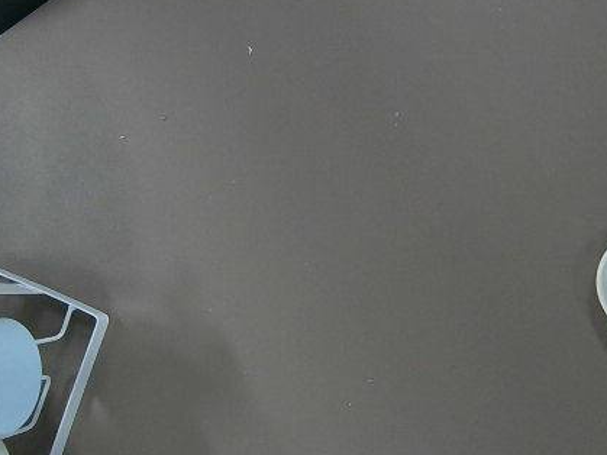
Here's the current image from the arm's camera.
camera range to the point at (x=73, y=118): 53.9 cm.
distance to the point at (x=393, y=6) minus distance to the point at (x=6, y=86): -8.9 cm.
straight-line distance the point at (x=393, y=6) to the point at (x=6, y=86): 31.7 cm.
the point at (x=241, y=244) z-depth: 48.8 cm.
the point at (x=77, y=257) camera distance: 52.6 cm.
